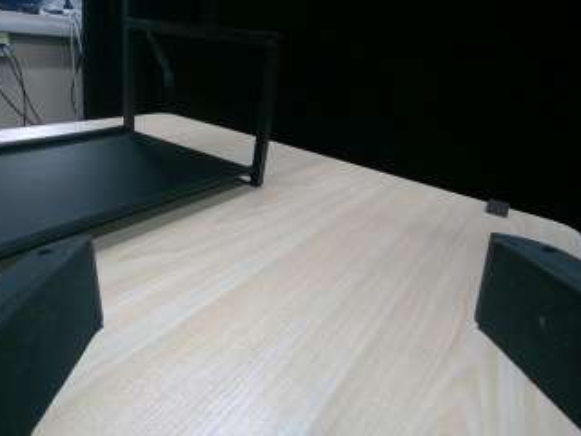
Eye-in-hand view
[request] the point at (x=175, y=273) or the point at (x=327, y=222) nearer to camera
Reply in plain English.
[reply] Pretty sure it's the point at (x=175, y=273).
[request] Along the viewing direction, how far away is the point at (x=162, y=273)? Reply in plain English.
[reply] Looks like 20.6 centimetres.
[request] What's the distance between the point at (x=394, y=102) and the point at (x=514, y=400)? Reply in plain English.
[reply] Just about 90.0 centimetres.
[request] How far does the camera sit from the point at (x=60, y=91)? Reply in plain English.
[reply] Around 150.1 centimetres.
